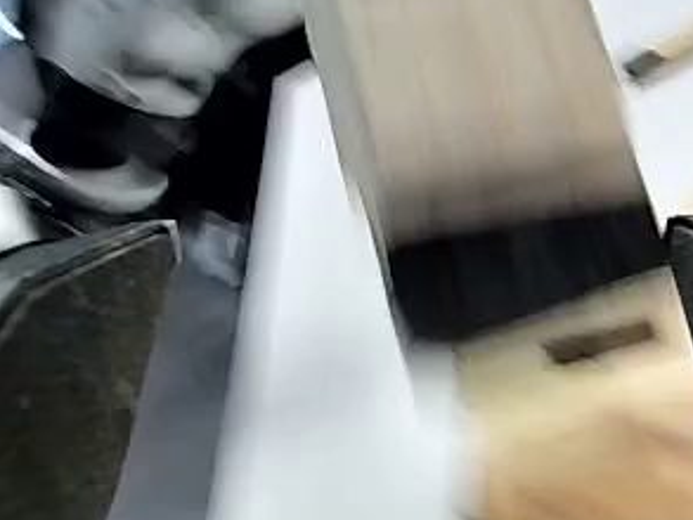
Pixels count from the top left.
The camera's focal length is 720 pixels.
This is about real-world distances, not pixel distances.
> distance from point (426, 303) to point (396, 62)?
About 33 mm
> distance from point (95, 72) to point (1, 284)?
About 258 mm
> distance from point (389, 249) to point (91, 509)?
About 45 mm
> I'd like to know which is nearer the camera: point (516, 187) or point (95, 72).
Point (516, 187)
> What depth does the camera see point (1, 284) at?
About 70 mm
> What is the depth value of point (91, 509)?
About 82 mm
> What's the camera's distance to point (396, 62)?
About 95 mm
